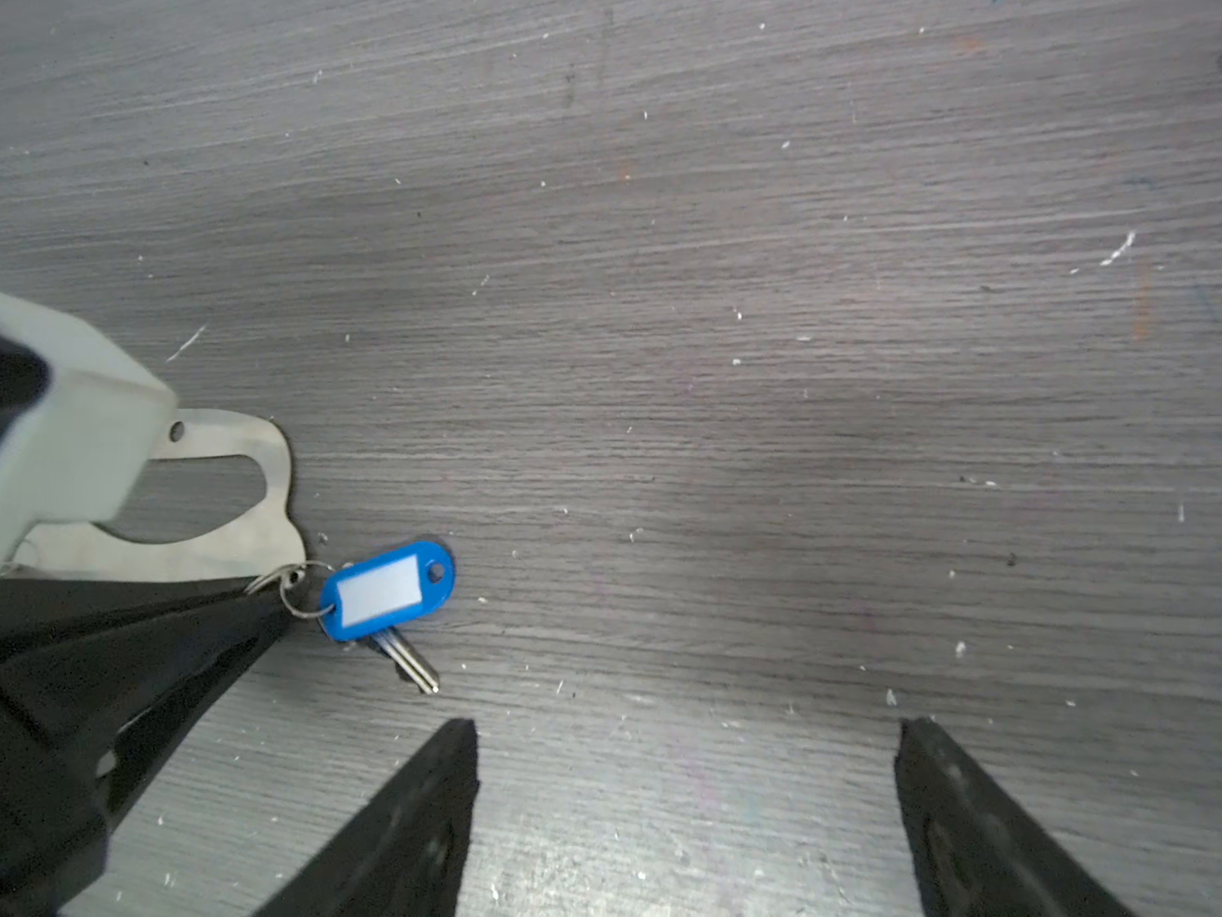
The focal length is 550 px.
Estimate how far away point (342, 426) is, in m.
0.20
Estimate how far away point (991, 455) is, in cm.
15.0
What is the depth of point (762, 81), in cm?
19.2
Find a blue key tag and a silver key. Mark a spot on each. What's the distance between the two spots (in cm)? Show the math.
Blue key tag: at (392, 588), depth ~ 17.9 cm
Silver key: at (392, 643), depth ~ 18.0 cm
Difference across the image ~ 1.7 cm
Depth difference = 18.0 - 17.9 = 0.1 cm
Distance = sqrt(difference across the image**2 + depth difference**2) = sqrt(1.7**2 + 0.1**2) = 1.7 cm
